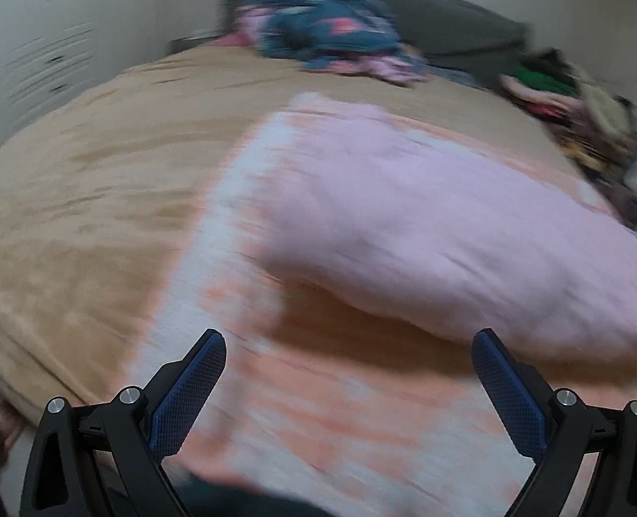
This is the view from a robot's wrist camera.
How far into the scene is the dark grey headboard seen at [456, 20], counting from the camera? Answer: about 54.7 inches
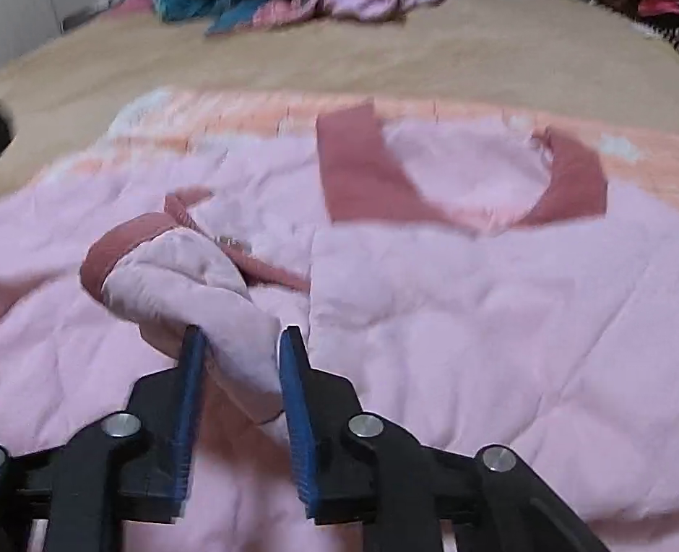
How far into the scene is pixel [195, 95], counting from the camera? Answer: about 21.4 inches
